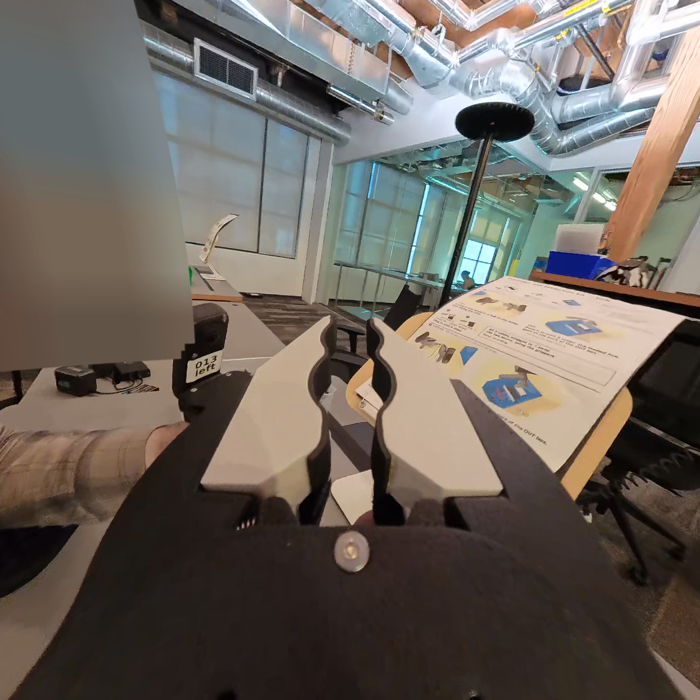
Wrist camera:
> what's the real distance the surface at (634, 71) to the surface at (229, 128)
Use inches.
181.8 inches
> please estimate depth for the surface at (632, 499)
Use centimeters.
182.6 centimeters
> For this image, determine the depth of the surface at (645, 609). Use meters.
1.176 meters
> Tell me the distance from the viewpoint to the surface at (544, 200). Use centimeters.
479.1 centimeters
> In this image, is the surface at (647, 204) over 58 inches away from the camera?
yes
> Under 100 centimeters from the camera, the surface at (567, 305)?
yes
